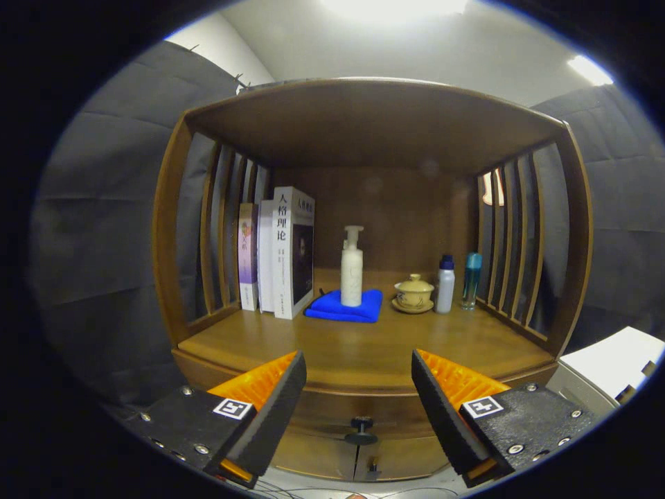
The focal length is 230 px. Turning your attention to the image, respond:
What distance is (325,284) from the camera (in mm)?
546

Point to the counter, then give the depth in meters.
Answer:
[357, 350], 0.279 meters

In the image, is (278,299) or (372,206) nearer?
(278,299)

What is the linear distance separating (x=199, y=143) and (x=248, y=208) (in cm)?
78.3

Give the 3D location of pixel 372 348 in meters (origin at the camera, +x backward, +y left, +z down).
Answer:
(-0.282, -0.052, 0.157)

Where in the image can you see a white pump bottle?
(352, 271)

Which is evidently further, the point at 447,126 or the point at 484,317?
the point at 484,317

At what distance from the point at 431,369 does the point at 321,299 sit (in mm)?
336

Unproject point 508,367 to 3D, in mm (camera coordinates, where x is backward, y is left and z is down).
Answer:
(-178, -212, 167)

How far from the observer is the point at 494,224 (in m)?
0.383

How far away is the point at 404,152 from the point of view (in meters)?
0.391

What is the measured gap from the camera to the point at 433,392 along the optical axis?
3.16 inches

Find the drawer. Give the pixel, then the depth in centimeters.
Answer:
[357, 409], 18.3 centimeters

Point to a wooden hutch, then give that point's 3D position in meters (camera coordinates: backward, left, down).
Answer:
(371, 118), at (-0.265, -0.049, -0.213)

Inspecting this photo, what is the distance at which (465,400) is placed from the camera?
64 millimetres

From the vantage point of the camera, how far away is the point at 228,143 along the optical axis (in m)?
0.339

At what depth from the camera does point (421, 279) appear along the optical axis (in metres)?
0.507

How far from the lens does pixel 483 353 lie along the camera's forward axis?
0.228 metres

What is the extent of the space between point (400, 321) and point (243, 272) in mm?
310

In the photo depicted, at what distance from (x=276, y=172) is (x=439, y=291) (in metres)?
0.499

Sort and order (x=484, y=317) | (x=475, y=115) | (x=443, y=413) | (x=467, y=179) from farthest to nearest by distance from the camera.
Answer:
1. (x=467, y=179)
2. (x=484, y=317)
3. (x=475, y=115)
4. (x=443, y=413)
